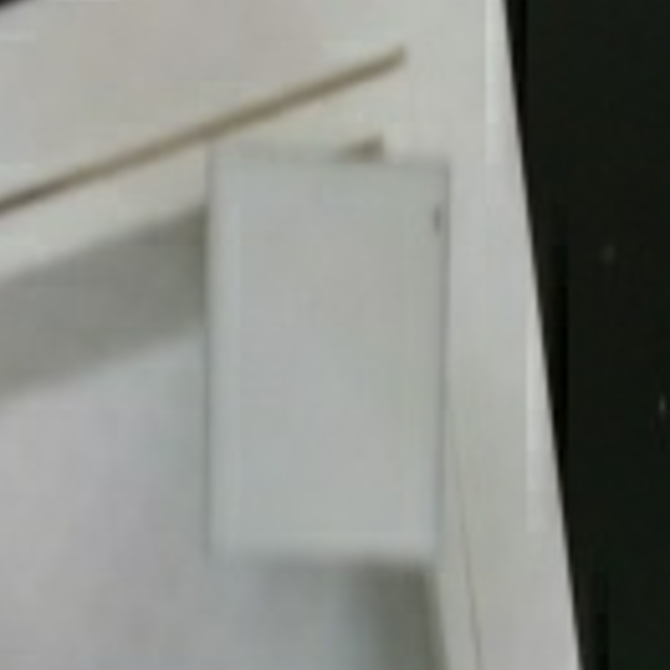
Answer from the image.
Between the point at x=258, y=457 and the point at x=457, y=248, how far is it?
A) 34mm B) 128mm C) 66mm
C
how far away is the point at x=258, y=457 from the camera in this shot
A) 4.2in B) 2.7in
A
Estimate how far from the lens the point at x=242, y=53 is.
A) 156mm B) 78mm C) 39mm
A
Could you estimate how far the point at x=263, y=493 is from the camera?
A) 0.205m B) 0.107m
B
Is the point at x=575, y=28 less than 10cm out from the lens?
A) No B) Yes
A
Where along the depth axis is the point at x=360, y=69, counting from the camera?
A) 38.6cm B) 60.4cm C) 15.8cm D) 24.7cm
C
